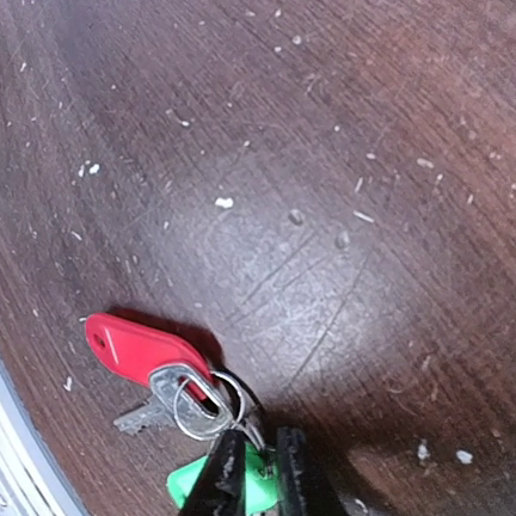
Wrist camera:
in this photo, which way does the red-tagged key at x=133, y=350 have to slide to end up at the green-tagged key at x=260, y=487: right or left?
right
To bring the red-tagged key at x=133, y=350 over to the green-tagged key at x=260, y=487, does the robot need to move it down or up in the image?
down
gripper goes 50 millimeters forward, fingertips short of the red-tagged key at x=133, y=350? (Y/N)
N
